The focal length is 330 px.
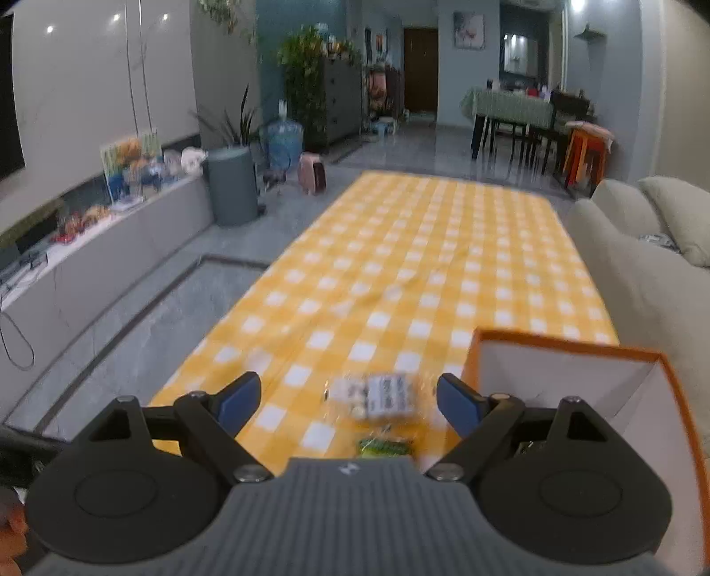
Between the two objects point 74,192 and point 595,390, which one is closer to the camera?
point 595,390

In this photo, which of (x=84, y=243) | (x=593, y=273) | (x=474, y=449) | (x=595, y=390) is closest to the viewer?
(x=474, y=449)

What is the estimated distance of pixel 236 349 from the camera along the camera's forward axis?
393 millimetres

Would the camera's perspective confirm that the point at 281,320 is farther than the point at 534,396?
Yes

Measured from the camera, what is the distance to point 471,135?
3.814m

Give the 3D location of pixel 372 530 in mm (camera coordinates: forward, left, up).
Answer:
(39, -3, -33)

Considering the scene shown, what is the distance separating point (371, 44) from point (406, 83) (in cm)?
85.7

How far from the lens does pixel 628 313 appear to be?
0.549 meters

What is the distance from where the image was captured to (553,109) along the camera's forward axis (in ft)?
7.199

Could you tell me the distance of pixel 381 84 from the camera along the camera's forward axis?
169.38 inches

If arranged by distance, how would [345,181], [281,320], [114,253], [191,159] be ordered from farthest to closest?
[345,181] > [191,159] > [114,253] > [281,320]

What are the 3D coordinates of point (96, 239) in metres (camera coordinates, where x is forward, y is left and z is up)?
(0.998, 0.992, 0.231)

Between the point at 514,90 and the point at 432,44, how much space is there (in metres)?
2.225

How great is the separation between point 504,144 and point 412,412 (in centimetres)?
425.1

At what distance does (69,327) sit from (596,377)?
1474 millimetres

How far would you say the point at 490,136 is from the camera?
3136 millimetres

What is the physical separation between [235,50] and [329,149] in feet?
4.735

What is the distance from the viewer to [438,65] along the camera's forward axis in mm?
3925

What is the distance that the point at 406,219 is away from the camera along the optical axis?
2.265ft

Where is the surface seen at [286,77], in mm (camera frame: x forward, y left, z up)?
(2307, 541, 1859)

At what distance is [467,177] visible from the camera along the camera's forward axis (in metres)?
2.359

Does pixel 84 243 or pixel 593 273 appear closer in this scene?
pixel 593 273

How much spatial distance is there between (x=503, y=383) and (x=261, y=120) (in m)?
2.484
